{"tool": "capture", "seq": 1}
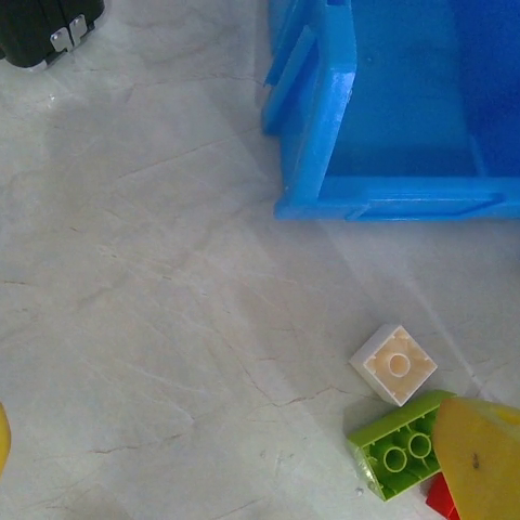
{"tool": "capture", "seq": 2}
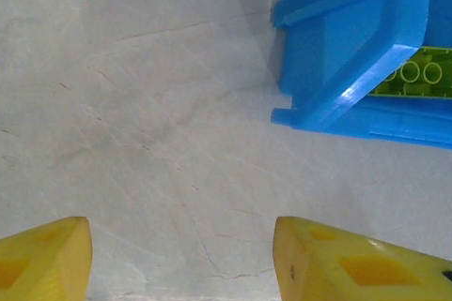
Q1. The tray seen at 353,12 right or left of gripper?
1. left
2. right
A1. 2.

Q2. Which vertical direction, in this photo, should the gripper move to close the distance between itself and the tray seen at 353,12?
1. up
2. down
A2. 1.

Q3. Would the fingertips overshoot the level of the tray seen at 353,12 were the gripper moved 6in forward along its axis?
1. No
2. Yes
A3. 2.

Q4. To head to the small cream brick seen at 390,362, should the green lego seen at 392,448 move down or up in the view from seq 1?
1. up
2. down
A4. 1.

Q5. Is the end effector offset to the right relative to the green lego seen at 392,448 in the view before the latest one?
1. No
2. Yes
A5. 1.

